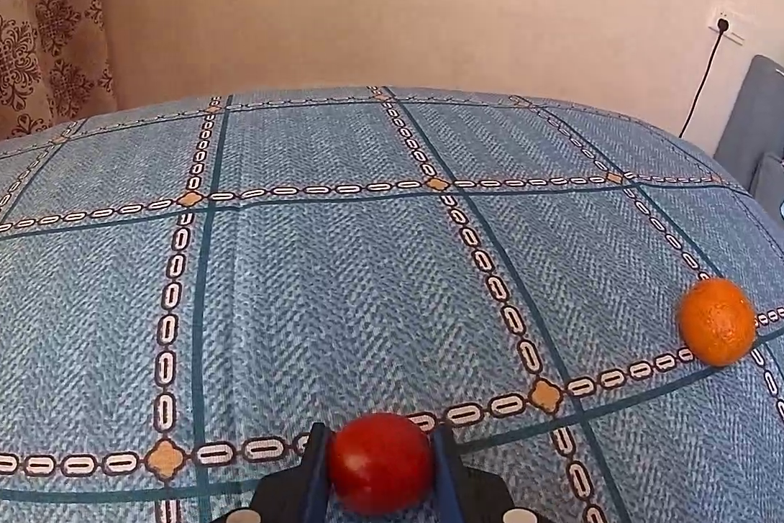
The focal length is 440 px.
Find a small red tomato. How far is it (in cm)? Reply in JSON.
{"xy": [380, 467], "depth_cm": 10.4}
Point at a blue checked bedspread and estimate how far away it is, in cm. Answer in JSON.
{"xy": [73, 341], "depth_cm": 13.7}
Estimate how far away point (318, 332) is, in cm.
15.2
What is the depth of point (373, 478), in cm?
10.3
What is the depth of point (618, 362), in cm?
15.5
